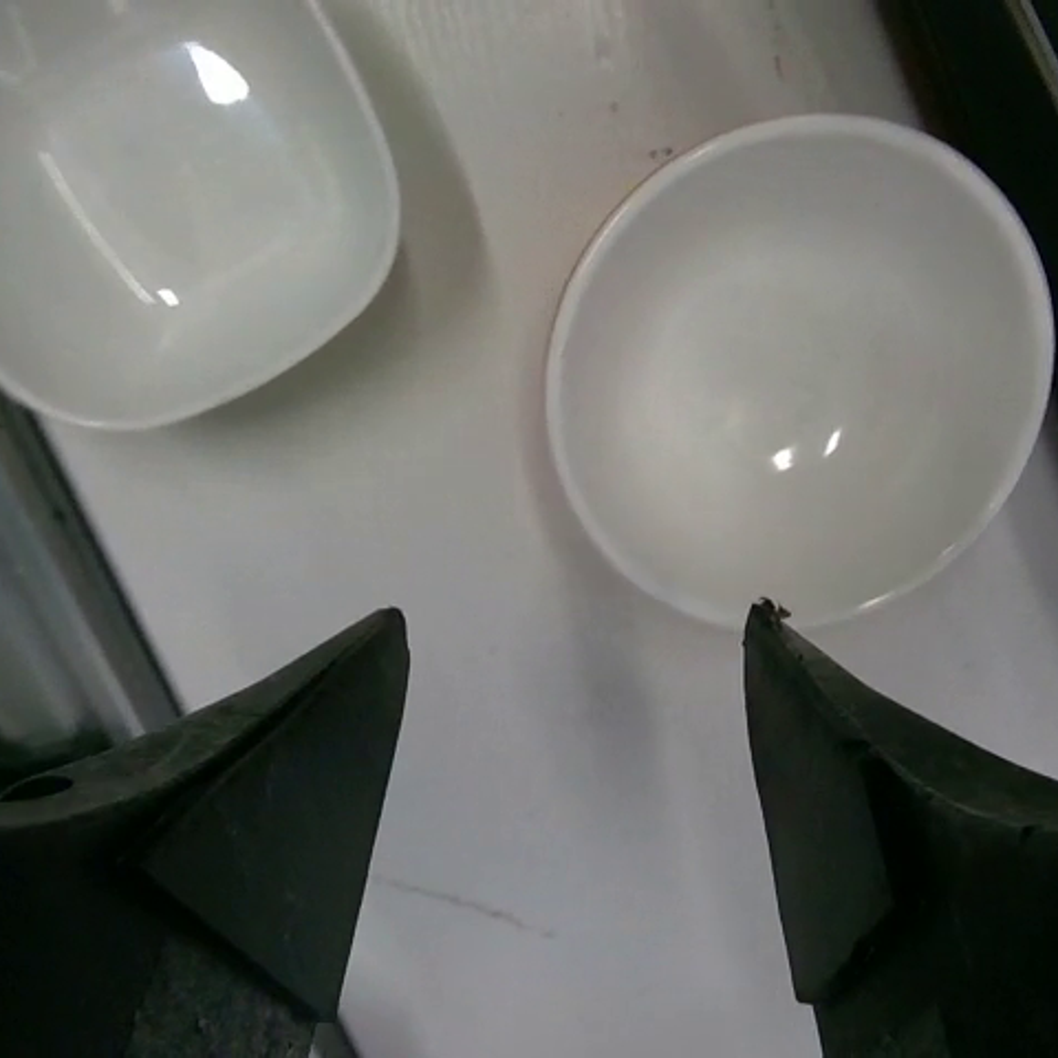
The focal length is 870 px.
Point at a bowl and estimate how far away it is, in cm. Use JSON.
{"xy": [801, 347], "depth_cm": 24.7}
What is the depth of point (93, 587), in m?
0.253
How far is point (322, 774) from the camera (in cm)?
10.5
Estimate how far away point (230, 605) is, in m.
0.259
